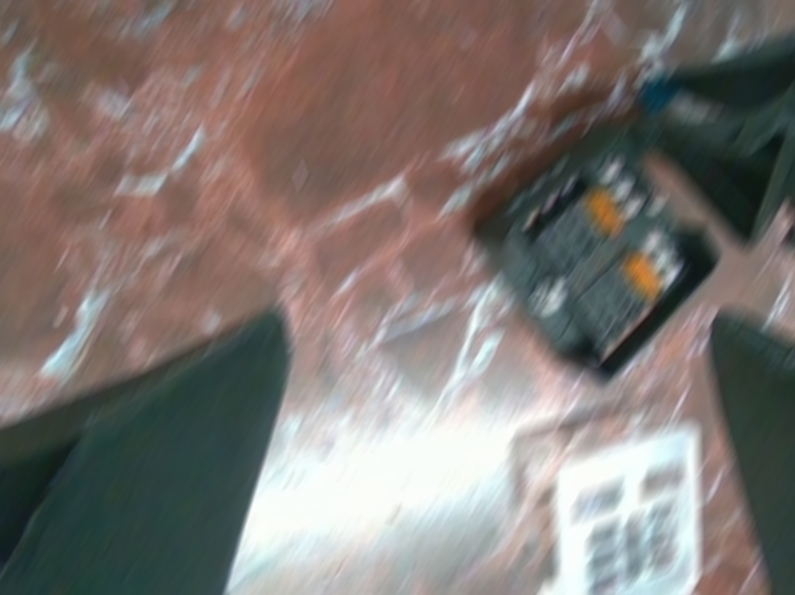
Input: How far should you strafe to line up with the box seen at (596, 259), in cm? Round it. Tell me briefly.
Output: 5 cm to the right.
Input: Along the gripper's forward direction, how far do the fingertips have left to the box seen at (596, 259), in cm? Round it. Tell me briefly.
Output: 10 cm or so.
